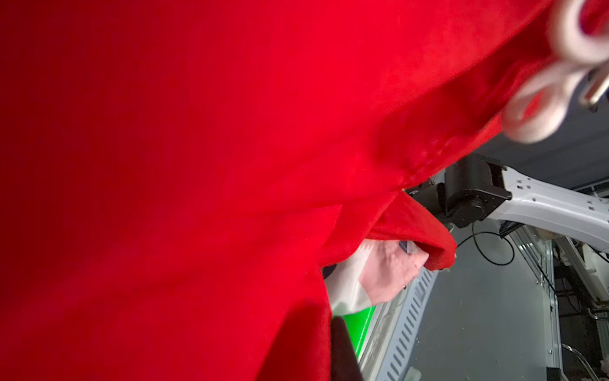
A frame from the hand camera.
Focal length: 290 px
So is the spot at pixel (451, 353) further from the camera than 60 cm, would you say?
Nope.

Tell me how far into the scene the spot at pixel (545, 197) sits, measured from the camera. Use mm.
388 mm.

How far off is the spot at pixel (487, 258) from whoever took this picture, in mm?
606 mm.

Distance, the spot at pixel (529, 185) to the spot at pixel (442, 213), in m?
0.126 m.

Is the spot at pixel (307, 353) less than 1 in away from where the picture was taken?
Nope.

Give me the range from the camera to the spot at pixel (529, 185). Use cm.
39.7 cm.

